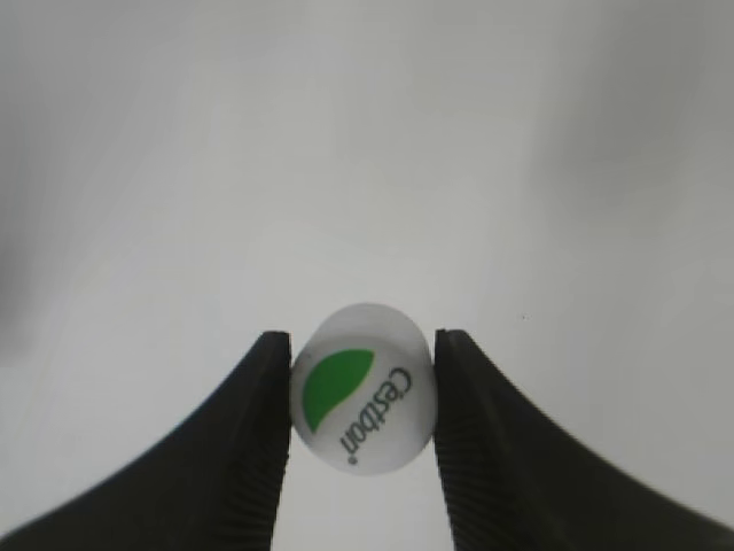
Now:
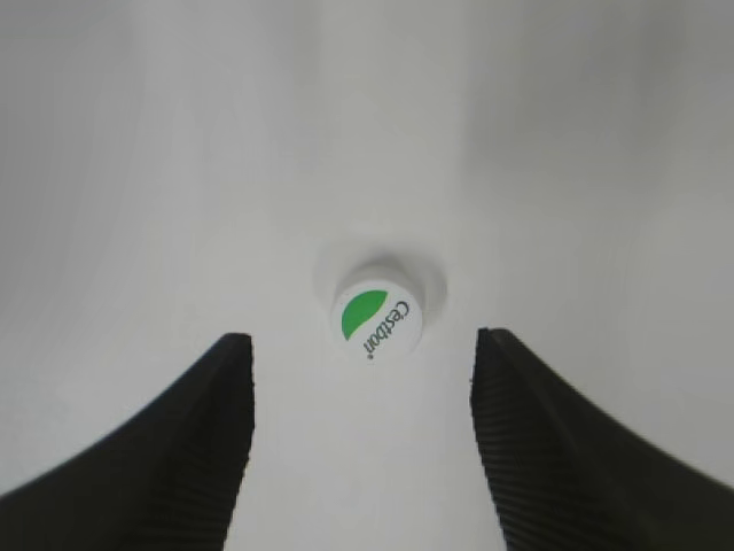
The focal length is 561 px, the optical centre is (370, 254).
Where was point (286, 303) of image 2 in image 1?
[343, 218]
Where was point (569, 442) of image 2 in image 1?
on the gripper
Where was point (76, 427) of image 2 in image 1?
[124, 316]
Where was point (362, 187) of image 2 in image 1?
[433, 113]
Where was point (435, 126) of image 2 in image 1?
[511, 61]
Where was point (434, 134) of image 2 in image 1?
[509, 69]
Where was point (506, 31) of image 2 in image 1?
out of view
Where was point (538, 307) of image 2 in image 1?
[584, 247]
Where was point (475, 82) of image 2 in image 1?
[556, 22]
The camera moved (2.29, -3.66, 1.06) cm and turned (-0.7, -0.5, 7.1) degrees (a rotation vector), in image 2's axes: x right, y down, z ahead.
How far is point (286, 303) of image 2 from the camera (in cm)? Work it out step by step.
Same point in image 1: (343, 218)
Lens distortion: small
Without the rotation = (343, 218) rotated by (0.7, 0.5, -7.1) degrees = (343, 214)
Disparity in y = 214 - 303 = -89 px
Pixels from centre = 214 - 254 = -40 px
Depth = (focal length × move down - pixels from centre × move ahead) / disparity = (561 × (-3.66) - (-40) × 1.06) / (-89) = (-2053.26 - (-42.4)) / (-89) = -2010.86 / (-89) = 22.6 cm
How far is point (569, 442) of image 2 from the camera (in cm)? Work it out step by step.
Same point in image 1: it moves with the camera, so can't triangulate
Estimated depth ≈ 7.7 cm
